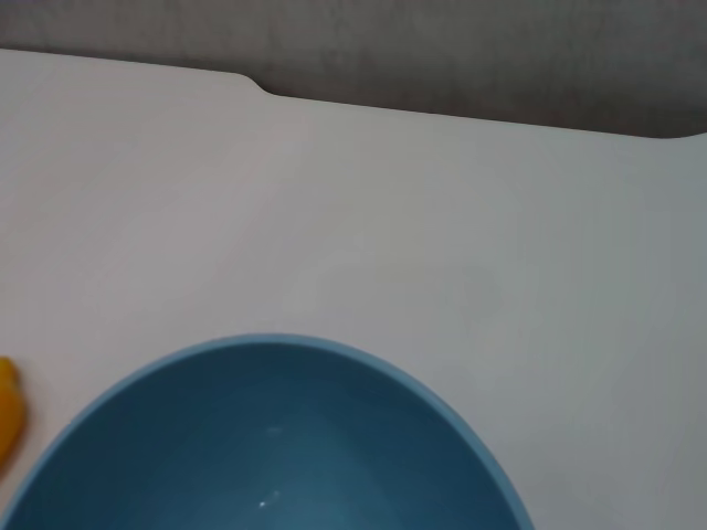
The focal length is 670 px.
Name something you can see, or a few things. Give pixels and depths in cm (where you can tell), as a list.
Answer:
- banana [7,414]: 36.4 cm
- bowl [266,443]

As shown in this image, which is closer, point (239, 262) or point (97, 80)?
point (239, 262)

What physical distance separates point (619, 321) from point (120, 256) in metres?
0.323

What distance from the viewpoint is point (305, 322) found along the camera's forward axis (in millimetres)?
391

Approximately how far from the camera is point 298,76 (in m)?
0.599

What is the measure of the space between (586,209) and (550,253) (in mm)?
44

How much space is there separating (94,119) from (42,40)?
176 millimetres

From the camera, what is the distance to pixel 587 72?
1.569ft

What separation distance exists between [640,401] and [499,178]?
0.186 m

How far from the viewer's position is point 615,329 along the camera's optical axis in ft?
1.152

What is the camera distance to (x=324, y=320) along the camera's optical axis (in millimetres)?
390

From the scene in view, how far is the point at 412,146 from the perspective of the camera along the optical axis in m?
0.497

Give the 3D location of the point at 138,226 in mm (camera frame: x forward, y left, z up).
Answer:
(486, 161, 29)

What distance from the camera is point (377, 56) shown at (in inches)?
21.44

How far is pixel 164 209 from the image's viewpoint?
1.623ft

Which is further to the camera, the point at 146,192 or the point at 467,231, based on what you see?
the point at 146,192

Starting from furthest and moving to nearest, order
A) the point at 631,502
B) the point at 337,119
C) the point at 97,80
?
the point at 97,80, the point at 337,119, the point at 631,502

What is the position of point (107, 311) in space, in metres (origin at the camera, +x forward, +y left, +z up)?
(0.428, 0.161, -0.029)
